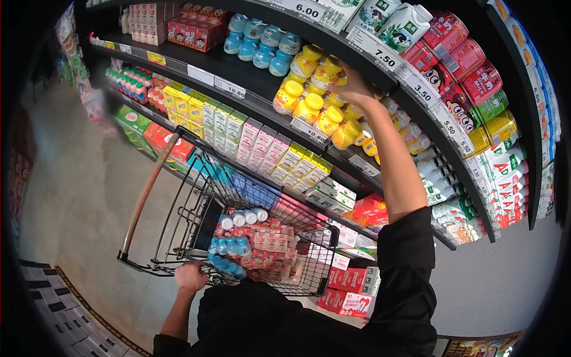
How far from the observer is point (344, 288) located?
106.6cm

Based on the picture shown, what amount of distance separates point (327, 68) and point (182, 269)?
2.144 feet

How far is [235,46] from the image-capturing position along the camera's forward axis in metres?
0.414

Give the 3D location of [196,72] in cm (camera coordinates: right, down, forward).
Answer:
(-22.7, -27.3, 35.6)

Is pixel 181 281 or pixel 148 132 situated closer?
pixel 181 281

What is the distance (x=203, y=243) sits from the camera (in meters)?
0.712

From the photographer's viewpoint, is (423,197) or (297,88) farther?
(297,88)

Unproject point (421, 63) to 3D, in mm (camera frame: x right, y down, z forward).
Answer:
(204, -181, 178)

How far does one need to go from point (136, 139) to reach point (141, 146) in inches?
2.49

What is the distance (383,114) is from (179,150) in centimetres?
91.2

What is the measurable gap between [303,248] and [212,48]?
4.390ft

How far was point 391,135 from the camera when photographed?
263mm

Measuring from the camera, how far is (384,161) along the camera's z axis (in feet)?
0.893

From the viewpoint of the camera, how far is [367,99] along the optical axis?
0.935ft

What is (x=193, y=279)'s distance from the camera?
1.384ft

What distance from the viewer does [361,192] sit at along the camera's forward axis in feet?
2.413

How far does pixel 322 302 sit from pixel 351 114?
1.307 m

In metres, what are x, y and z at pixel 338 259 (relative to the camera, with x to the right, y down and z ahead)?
(0.360, 0.551, 1.172)

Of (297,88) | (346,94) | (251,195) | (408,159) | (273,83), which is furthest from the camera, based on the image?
(251,195)

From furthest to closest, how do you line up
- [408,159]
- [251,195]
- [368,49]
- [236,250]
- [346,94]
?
1. [251,195]
2. [236,250]
3. [346,94]
4. [408,159]
5. [368,49]

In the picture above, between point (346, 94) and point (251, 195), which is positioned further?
point (251, 195)

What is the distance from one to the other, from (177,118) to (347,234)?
1.032 metres

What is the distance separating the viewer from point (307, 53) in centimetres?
32.6
